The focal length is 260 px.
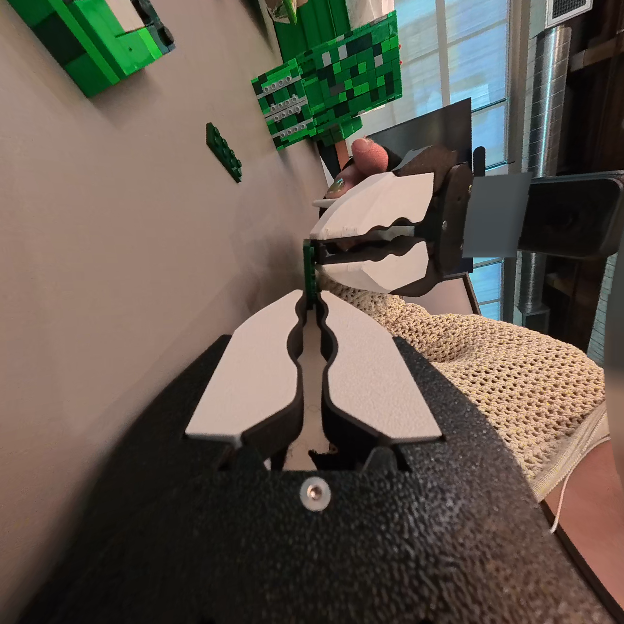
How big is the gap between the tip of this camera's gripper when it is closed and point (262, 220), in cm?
10.1

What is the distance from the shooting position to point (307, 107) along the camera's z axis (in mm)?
275

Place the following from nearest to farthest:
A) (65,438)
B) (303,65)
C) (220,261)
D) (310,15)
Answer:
(65,438) → (220,261) → (303,65) → (310,15)

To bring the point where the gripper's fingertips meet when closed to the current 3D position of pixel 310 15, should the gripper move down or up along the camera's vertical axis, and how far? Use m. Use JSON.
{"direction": "up", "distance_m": 0.508}

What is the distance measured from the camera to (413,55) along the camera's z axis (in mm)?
3186

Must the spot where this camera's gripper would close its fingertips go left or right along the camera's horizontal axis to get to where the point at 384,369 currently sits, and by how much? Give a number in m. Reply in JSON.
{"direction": "right", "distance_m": 0.023}

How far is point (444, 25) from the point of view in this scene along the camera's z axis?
3.023 meters

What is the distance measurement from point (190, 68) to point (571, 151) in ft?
14.786

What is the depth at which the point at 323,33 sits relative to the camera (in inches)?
18.03

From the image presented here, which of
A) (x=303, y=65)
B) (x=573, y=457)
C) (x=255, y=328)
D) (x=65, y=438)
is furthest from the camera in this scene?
(x=303, y=65)

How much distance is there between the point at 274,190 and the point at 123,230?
19.9 cm

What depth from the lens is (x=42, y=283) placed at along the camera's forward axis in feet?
0.204

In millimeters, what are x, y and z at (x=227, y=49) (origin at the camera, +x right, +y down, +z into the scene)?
(-71, -220, 219)

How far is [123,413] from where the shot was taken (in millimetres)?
73

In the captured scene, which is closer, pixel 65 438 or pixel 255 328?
pixel 65 438

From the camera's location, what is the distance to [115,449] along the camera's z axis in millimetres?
69

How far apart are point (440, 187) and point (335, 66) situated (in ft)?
0.659

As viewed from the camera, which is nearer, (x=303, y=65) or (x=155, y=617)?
(x=155, y=617)

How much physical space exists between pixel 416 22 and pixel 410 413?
4651 millimetres

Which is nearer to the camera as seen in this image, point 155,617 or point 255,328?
point 155,617

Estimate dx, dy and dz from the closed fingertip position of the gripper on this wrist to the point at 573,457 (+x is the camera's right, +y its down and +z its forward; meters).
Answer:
(0.205, 0.123, 0.062)

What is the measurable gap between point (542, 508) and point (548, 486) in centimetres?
1.6

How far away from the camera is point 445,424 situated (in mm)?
66

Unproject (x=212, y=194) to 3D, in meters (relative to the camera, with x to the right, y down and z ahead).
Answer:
(-0.055, -0.065, 0.145)

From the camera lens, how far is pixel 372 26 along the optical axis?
9.54 inches

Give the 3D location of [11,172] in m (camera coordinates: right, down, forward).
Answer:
(-0.070, -0.032, 0.061)

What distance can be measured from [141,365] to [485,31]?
481.2 centimetres
